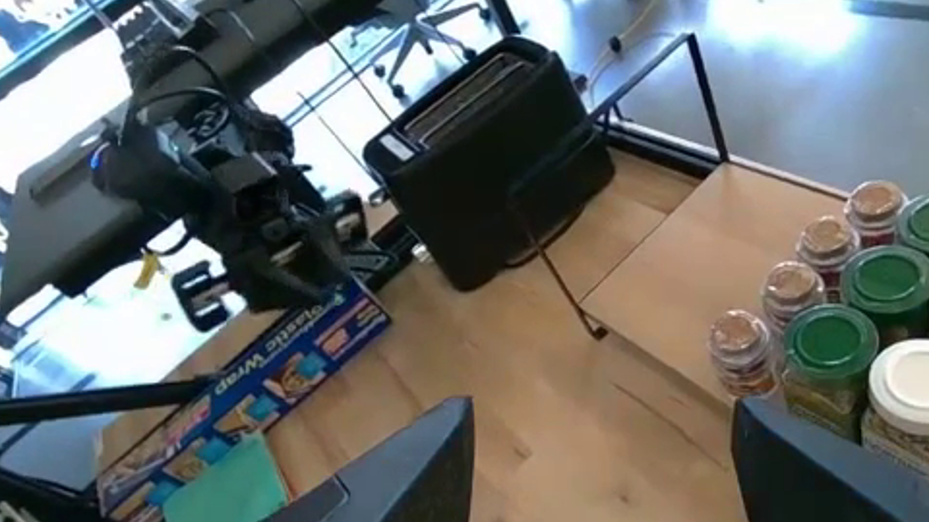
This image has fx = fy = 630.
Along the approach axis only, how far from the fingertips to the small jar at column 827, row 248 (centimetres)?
29.5 cm
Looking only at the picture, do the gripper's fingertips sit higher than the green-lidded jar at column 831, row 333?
no
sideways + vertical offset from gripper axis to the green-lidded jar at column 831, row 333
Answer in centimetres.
13.2 cm to the right; 6.3 cm down
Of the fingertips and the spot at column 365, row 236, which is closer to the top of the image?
the spot at column 365, row 236
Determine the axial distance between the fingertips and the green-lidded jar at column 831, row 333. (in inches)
7.7 in
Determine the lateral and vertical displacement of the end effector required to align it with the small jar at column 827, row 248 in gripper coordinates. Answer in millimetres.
168 mm to the right; 45 mm down
